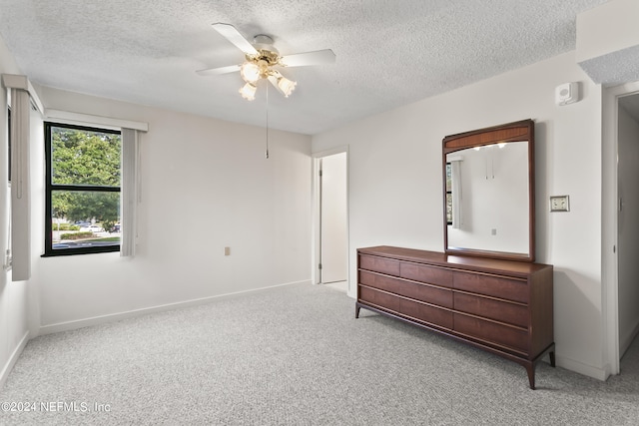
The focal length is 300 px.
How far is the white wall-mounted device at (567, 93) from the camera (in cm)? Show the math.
Endpoints: (554, 93), (580, 93)
True size ≈ 18.9 cm
Size in pixels = 580 - 554 = 26 px
Distance from the camera = focal length × true size / size in pixels = 300 × 18.9 / 26 = 218.1 cm
